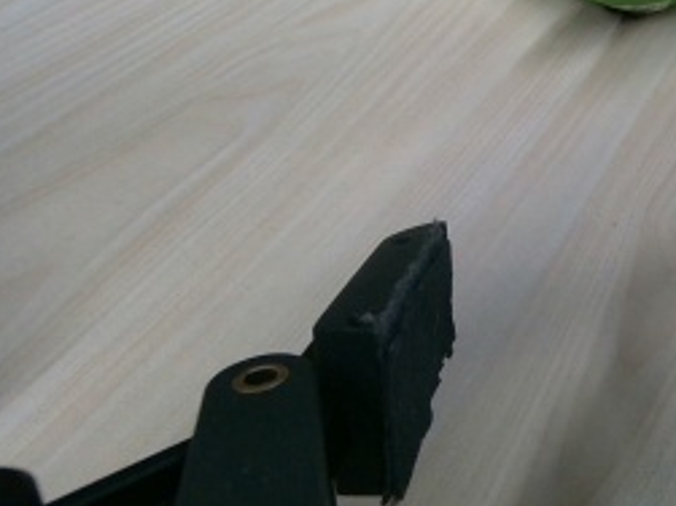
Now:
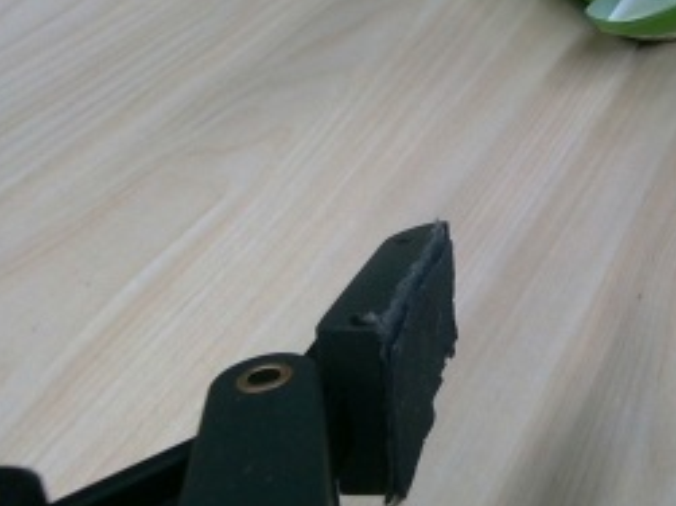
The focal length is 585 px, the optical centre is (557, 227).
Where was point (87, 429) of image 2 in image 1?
[117, 318]
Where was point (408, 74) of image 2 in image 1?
[410, 37]
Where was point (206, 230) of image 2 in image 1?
[224, 161]
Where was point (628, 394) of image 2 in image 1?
[600, 304]
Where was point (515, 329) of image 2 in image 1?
[500, 249]
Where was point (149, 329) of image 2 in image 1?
[172, 240]
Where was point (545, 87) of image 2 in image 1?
[535, 51]
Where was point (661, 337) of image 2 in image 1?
[631, 259]
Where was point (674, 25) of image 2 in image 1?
out of view
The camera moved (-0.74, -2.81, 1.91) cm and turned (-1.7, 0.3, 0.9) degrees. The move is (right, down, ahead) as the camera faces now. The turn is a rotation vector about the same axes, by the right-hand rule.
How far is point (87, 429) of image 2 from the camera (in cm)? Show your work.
Match in image 1: (117, 318)
Lens distortion: small
Corrected for the turn = (117, 318) rotated by (1.7, -0.3, -0.9) degrees = (115, 308)
Parallax in y = 308 - 429 = -121 px
Pixels from centre = 308 - 227 = 81 px
Depth = (focal length * move down - pixels from centre * move ahead) / parallax = (585 * (-2.81) - 81 * 1.91) / (-121) = (-1643.85 - 154.71) / (-121) = -1798.56 / (-121) = 14.9 cm
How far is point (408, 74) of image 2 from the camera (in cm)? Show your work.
Match in image 1: (410, 37)
Lens distortion: small
Corrected for the turn = (410, 37) rotated by (1.7, -0.3, -0.9) degrees = (402, 20)
Parallax in y = 20 - 74 = -54 px
Pixels from centre = 20 - 227 = -207 px
Depth = (focal length * move down - pixels from centre * move ahead) / parallax = (585 * (-2.81) - (-207) * 1.91) / (-54) = (-1643.85 - (-395.37)) / (-54) = -1248.48 / (-54) = 23.1 cm
